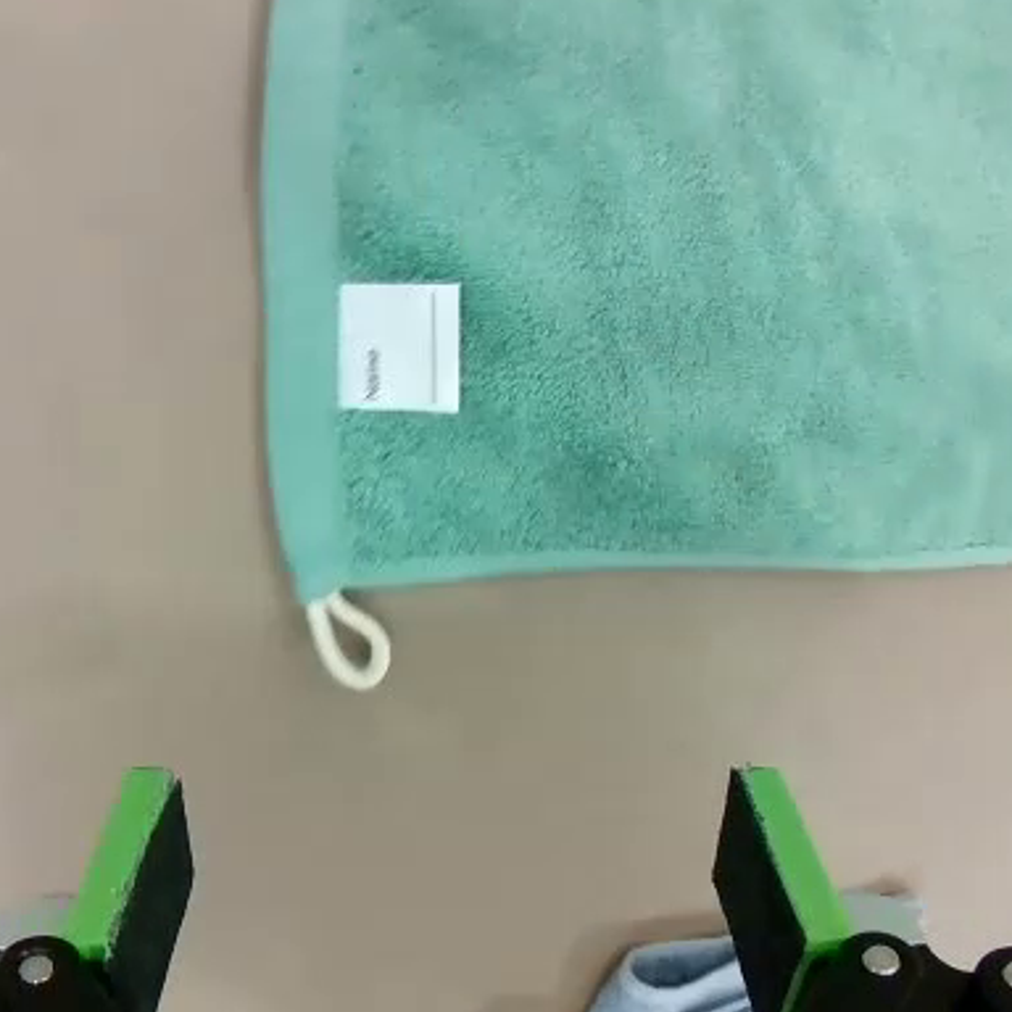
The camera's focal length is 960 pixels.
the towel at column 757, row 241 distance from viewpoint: 252 millimeters
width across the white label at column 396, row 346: 30 millimeters
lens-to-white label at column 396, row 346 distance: 236 millimeters
